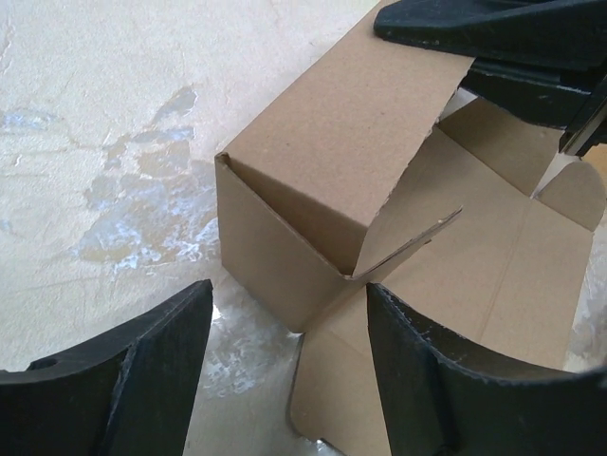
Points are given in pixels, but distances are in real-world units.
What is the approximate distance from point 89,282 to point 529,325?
0.24 m

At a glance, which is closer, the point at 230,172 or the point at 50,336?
the point at 230,172

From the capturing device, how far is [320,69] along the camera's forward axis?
12.8 centimetres

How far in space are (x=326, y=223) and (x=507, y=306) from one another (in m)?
0.17

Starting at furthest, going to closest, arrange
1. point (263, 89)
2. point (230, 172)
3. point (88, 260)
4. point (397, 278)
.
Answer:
point (263, 89)
point (397, 278)
point (88, 260)
point (230, 172)

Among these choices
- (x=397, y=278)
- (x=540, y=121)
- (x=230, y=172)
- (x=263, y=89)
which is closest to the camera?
(x=230, y=172)

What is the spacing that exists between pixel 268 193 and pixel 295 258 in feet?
0.08

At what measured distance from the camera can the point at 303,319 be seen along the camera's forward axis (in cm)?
16.1

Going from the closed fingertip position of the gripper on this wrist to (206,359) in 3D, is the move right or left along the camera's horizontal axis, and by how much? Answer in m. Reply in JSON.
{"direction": "left", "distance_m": 0.039}

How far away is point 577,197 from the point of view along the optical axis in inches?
10.25

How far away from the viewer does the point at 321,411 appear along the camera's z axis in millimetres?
175

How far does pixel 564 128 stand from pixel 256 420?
0.586ft

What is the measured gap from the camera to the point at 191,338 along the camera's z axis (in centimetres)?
12.1

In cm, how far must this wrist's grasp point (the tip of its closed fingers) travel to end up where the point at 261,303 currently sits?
4.2

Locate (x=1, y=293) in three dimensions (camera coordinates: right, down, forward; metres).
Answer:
(-0.132, 0.026, 0.156)

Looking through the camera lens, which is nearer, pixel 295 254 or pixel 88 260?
pixel 295 254

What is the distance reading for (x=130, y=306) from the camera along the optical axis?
16.8cm

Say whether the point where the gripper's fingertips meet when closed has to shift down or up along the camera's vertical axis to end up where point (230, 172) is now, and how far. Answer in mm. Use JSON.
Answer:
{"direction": "up", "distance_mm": 42}

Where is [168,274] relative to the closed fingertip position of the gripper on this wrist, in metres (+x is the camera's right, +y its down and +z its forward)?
(-0.060, -0.004, 0.030)

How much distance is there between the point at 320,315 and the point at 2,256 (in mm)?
142

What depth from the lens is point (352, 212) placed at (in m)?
0.10

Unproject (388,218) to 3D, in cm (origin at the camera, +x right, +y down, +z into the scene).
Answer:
(4.8, -0.7, 22.6)

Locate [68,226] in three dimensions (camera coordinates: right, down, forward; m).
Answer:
(-0.114, -0.002, 0.174)

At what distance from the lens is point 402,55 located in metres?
0.13

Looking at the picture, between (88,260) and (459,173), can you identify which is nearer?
(88,260)

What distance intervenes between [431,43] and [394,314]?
9.8 centimetres

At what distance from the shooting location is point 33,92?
193 millimetres
